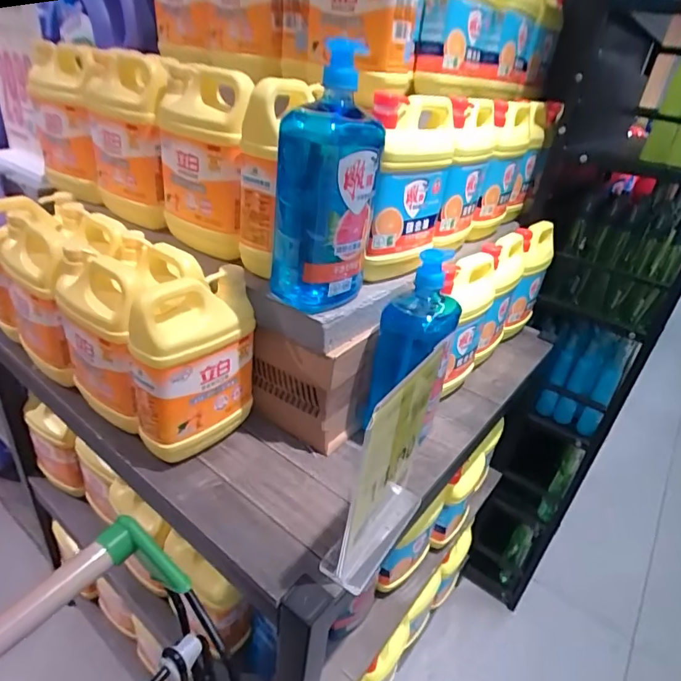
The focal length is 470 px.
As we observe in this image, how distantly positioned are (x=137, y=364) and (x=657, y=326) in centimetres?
93.3

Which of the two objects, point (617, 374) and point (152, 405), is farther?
point (617, 374)

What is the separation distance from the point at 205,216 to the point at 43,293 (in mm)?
228

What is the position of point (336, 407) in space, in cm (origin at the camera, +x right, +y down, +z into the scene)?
(-0.5, 8.8, 61.9)

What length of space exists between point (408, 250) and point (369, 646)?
668 mm

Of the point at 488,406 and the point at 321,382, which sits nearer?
the point at 321,382

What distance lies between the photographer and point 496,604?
1.393 metres

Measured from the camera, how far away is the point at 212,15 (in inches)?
28.99

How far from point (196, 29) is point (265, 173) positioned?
0.463 m

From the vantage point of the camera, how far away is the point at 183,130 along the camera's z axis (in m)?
0.575

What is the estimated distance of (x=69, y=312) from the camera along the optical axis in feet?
1.884

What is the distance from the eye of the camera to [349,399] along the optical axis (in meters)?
0.638

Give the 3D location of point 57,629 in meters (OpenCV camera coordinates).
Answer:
(-0.662, 0.676, 1.106)

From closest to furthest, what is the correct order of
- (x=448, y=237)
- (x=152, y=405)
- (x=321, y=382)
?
(x=152, y=405) → (x=321, y=382) → (x=448, y=237)

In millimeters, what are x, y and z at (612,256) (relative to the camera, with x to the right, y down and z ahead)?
(541, -167, 939)

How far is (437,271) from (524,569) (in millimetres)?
1136

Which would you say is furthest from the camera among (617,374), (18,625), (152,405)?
(617,374)

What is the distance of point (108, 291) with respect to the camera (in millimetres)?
555

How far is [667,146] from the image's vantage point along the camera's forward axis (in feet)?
2.749

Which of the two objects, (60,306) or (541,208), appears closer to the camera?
(60,306)

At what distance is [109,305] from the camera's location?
1.785ft

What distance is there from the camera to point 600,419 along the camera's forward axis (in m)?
1.047

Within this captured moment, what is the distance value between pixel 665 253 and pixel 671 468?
157.7 centimetres
